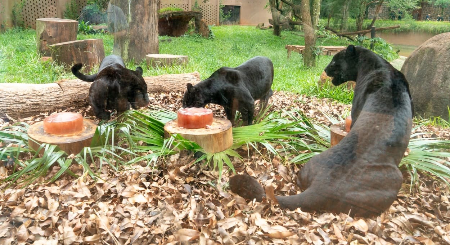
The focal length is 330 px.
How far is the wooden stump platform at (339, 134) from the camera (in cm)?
321.3
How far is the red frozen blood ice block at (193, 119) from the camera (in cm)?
332.4
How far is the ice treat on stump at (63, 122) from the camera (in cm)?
315.0
